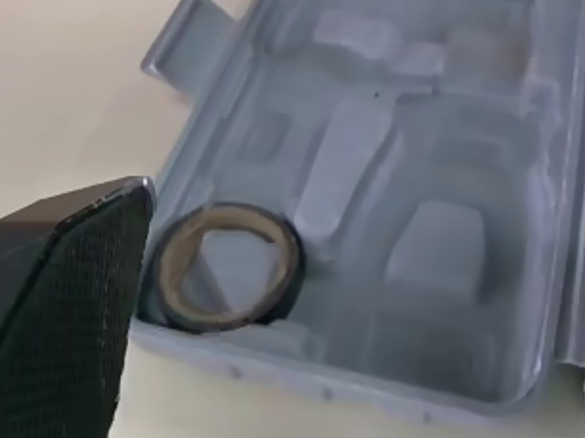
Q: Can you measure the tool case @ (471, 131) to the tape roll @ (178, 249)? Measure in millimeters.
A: Approximately 101 mm.
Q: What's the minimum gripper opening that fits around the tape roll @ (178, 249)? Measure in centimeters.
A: 4.2 cm
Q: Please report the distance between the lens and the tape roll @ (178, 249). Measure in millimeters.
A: Its depth is about 219 mm.
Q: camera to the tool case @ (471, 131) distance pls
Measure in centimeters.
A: 24.8 cm or so.
